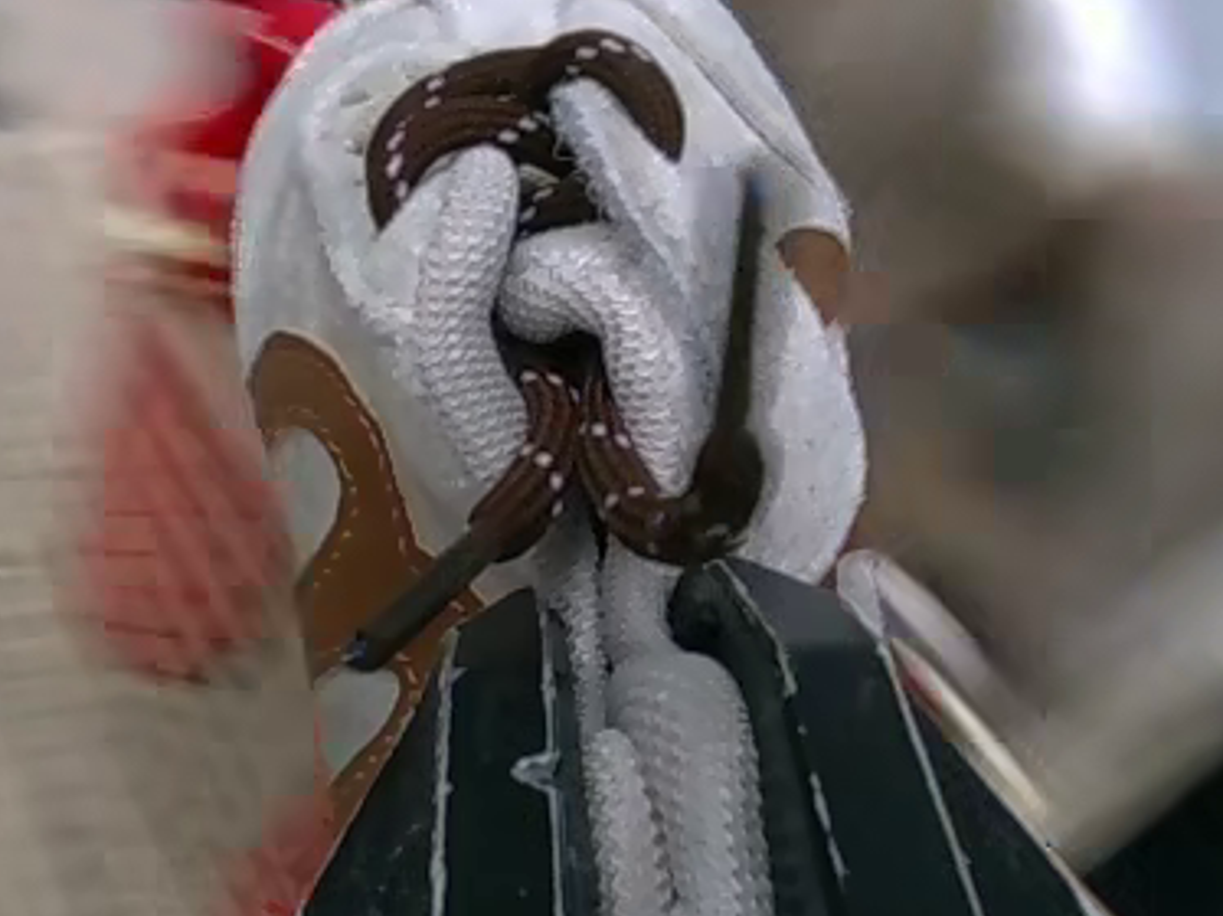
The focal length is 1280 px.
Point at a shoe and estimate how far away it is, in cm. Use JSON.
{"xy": [541, 250], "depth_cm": 9.8}
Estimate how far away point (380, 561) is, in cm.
10.9
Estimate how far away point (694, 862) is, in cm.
6.8
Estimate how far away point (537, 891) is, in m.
0.061
